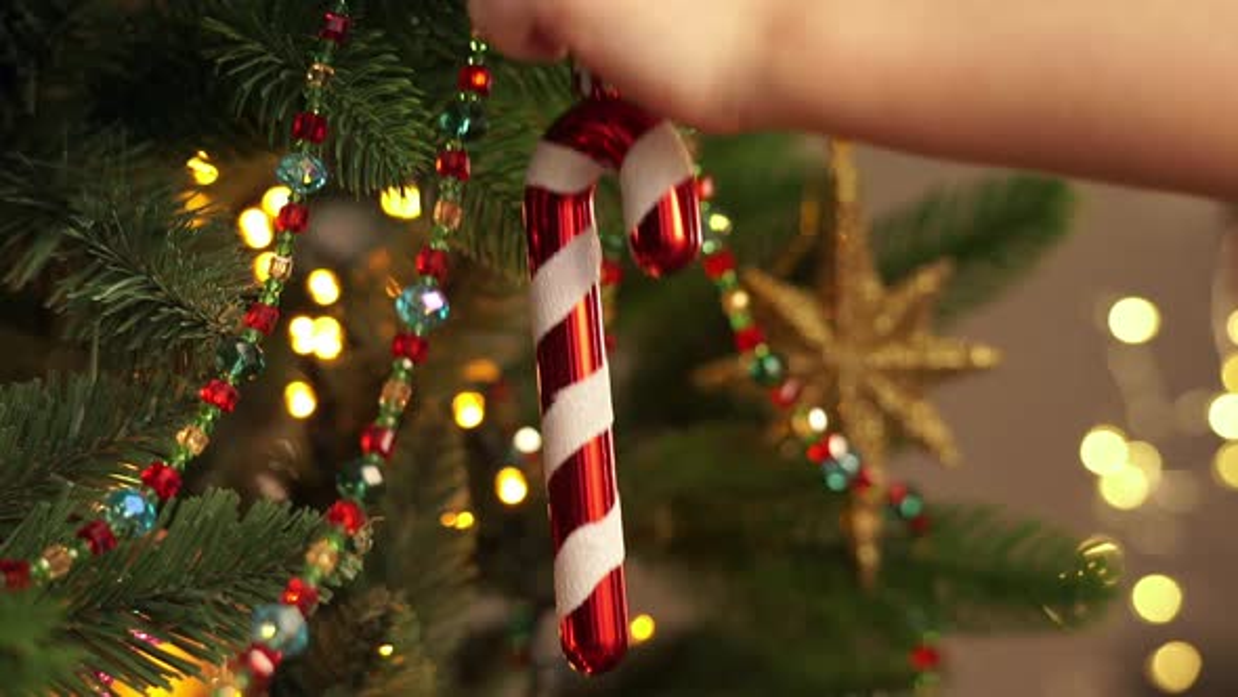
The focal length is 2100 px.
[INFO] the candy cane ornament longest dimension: 133 millimeters.
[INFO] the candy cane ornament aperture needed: 41 millimeters.
